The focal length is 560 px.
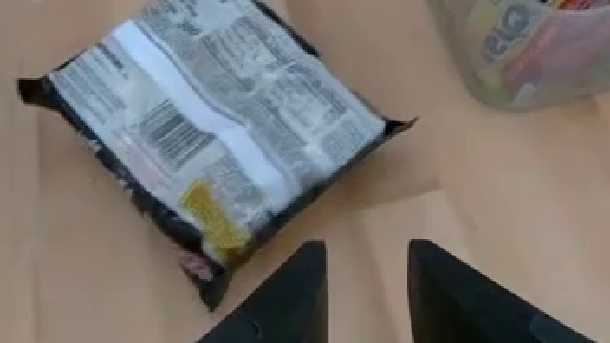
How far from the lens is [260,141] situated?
0.756 ft

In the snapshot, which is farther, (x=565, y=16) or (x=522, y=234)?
(x=522, y=234)

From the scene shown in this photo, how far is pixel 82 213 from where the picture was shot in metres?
0.26

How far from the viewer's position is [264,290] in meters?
0.08

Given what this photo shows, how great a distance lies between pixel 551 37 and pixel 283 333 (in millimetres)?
196

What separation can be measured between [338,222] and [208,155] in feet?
0.22

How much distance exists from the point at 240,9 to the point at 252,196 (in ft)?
0.30

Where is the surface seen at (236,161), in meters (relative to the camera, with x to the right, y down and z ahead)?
(-0.027, -0.004, 0.226)

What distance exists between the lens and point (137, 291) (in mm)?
242

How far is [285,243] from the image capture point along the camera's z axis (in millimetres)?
251

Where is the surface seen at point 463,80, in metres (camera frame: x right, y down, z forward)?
(0.080, -0.046, 0.283)

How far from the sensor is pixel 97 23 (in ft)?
1.02

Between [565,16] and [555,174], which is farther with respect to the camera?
[555,174]

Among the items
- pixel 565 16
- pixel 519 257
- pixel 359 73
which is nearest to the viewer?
pixel 565 16

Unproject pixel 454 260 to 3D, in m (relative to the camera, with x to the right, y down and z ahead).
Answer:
(0.025, 0.015, 0.094)

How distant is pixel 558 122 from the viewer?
0.28m

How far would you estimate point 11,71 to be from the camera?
11.66 inches

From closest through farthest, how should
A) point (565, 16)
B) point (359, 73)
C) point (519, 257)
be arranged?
point (565, 16) → point (519, 257) → point (359, 73)

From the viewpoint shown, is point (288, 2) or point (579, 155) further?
point (288, 2)

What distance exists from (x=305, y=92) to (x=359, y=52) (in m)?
0.07

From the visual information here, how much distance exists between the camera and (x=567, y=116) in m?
0.28

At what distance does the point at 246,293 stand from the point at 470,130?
0.433 feet

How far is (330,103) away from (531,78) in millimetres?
93
